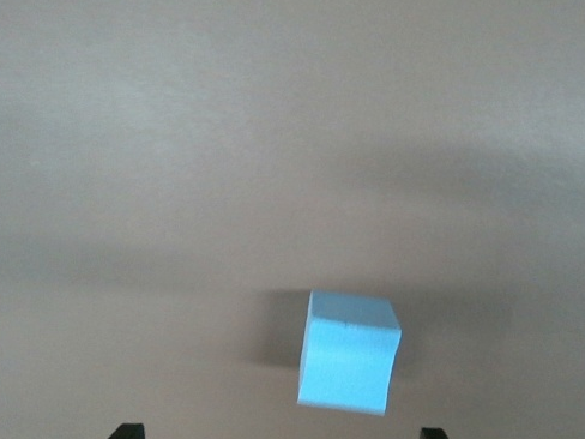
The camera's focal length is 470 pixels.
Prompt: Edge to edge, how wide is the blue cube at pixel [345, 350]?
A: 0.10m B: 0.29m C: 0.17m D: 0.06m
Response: D

